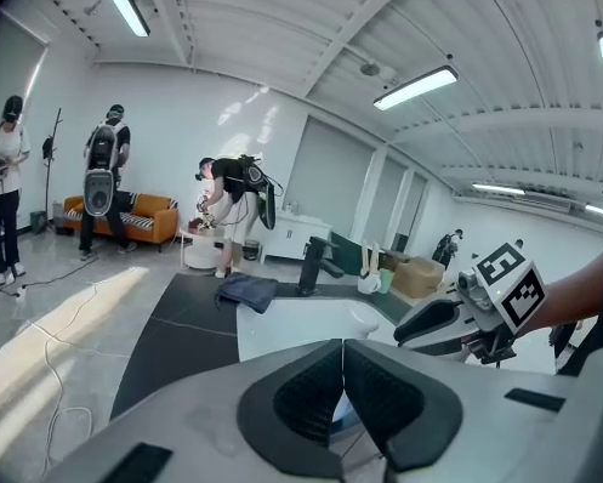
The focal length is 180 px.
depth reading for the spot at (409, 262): 2.94 m.
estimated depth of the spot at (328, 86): 2.38 m.
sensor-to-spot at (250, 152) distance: 2.81 m.
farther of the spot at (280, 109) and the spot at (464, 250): The spot at (464, 250).
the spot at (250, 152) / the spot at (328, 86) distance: 1.59 m.
